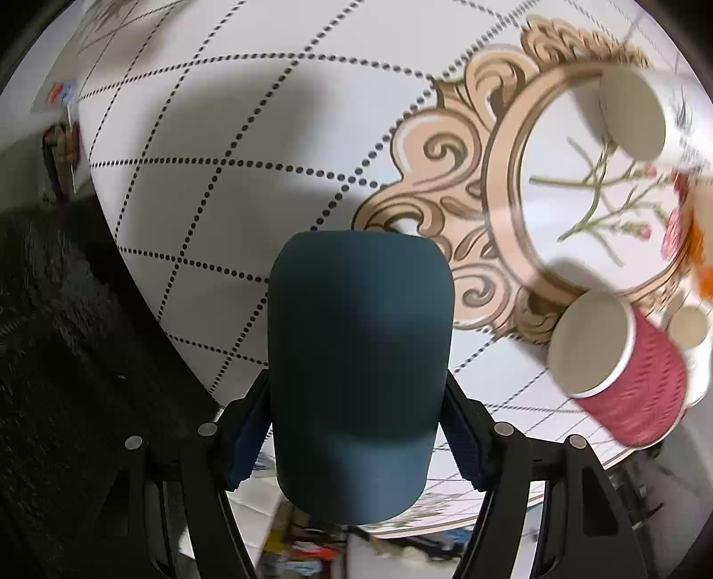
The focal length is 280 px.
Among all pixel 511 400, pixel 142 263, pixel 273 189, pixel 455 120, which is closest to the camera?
pixel 455 120

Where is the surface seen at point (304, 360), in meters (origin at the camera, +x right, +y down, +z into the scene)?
(-0.015, 0.018, 0.083)

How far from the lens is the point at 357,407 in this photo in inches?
3.20

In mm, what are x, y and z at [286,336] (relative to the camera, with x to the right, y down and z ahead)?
(-21, 11, 85)

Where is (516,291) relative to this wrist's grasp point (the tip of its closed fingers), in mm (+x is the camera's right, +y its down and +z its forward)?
(91, -43, 7)

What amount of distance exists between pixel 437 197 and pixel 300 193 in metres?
0.066

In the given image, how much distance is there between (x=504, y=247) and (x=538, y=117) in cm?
7.6

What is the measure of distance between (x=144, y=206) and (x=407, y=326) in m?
0.173

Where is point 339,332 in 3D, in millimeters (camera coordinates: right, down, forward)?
(-4, 8, 78)

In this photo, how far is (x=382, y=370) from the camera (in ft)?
0.263

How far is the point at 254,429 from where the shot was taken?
8.5cm

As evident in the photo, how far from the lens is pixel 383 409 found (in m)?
0.082

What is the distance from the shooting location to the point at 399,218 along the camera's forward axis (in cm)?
12.7

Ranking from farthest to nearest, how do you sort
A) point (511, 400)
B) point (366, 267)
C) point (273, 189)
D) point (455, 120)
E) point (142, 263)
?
point (511, 400)
point (142, 263)
point (273, 189)
point (455, 120)
point (366, 267)

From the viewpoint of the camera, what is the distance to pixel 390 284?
0.256ft

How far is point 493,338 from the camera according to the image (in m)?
0.151

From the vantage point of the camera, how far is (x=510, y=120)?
97 mm

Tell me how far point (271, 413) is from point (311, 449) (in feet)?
0.073

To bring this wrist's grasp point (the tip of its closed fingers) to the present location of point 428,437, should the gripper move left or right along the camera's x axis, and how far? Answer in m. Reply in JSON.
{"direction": "right", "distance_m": 0.027}

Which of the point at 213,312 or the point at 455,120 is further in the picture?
the point at 213,312

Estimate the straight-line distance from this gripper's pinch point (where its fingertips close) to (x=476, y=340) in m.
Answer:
0.077

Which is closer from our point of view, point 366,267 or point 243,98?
point 366,267

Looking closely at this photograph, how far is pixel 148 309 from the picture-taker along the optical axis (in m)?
0.166

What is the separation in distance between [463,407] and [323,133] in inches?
5.13

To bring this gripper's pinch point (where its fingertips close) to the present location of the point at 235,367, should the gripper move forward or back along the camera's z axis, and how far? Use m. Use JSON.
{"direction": "forward", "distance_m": 0.049}

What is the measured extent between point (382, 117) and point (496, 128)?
0.056m

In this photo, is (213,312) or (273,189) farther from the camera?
(213,312)
